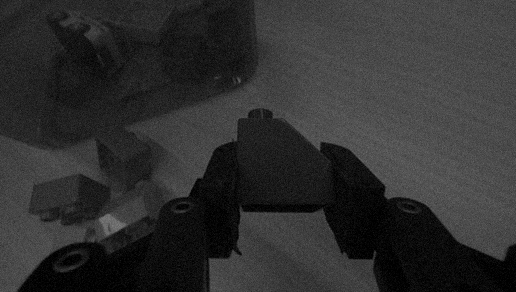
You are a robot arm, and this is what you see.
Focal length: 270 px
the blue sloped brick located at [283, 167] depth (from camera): 92 mm
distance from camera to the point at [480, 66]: 198 mm
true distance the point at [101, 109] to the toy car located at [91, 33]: 66 mm
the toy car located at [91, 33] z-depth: 133 mm
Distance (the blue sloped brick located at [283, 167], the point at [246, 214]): 90 mm
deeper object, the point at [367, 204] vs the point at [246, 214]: the point at [246, 214]
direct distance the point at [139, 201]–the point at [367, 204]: 127 mm
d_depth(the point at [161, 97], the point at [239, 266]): 37 mm
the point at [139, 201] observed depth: 152 mm
